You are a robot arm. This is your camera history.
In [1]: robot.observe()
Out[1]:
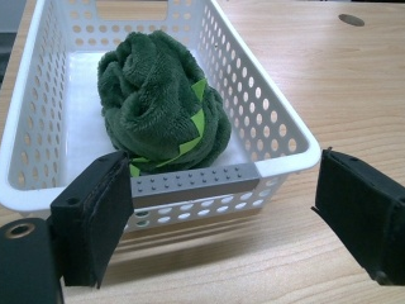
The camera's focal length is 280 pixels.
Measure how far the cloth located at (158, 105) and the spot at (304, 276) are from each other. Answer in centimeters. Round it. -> 15 centimeters.
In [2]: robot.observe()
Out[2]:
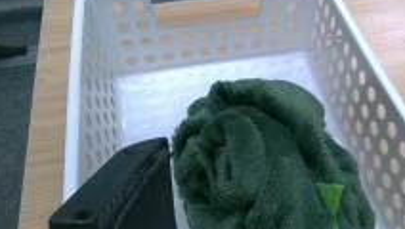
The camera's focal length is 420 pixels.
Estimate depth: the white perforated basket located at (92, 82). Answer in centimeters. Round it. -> 26 centimeters.
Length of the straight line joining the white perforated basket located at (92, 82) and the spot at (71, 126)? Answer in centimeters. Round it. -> 6 centimeters.
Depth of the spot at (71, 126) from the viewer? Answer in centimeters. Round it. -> 21 centimeters.
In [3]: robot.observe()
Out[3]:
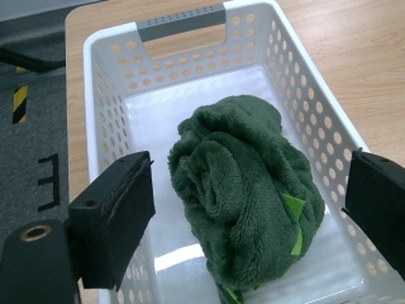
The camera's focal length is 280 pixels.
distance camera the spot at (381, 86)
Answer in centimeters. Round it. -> 28 centimeters.
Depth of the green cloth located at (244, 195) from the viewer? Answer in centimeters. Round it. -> 14 centimeters.
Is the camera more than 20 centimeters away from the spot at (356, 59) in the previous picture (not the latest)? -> Yes.
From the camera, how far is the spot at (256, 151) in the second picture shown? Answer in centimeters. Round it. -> 17 centimeters.
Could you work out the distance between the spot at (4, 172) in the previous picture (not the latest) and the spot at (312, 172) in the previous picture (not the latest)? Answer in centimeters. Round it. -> 99 centimeters.
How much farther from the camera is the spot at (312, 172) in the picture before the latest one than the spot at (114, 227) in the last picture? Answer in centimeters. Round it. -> 12 centimeters.
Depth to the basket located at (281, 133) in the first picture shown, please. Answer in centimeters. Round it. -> 20 centimeters.
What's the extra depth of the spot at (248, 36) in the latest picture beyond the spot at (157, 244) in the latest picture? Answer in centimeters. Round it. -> 4 centimeters.
